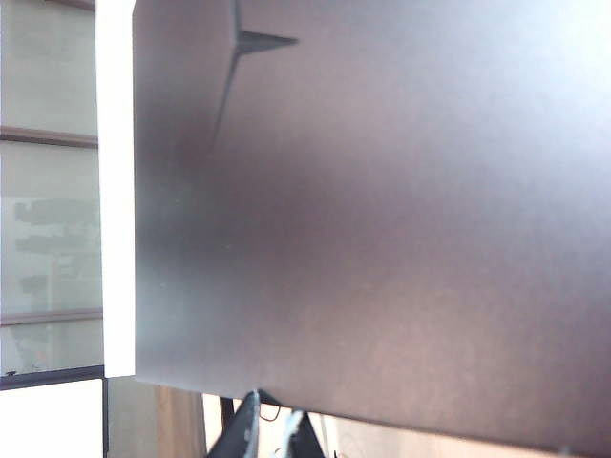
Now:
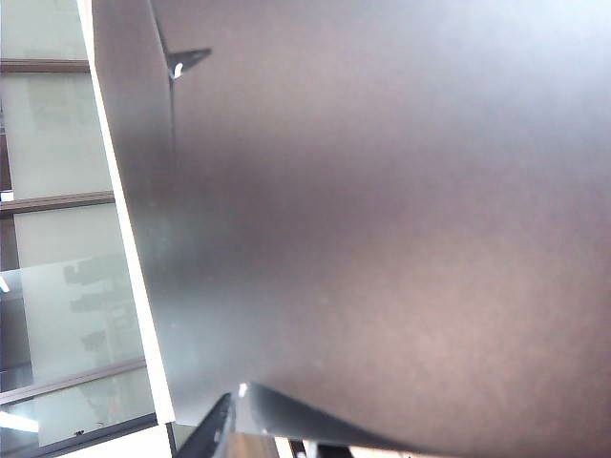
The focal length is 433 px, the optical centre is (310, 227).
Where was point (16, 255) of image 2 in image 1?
out of view
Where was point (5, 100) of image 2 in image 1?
out of view
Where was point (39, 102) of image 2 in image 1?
[23, 27]
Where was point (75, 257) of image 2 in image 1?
[31, 194]
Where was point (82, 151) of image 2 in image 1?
[58, 87]
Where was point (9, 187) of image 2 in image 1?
out of view
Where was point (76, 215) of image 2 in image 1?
[40, 151]
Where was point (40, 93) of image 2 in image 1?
[26, 18]
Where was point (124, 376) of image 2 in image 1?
[60, 325]
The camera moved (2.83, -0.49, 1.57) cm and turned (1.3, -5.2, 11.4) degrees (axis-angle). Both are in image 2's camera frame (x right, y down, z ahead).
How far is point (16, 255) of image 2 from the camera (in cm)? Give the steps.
Same point in image 1: out of view, so can't triangulate
Depth ≈ 195.7 cm
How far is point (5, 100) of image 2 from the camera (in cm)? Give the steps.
Same point in image 1: out of view, so can't triangulate
Depth ≈ 215.3 cm
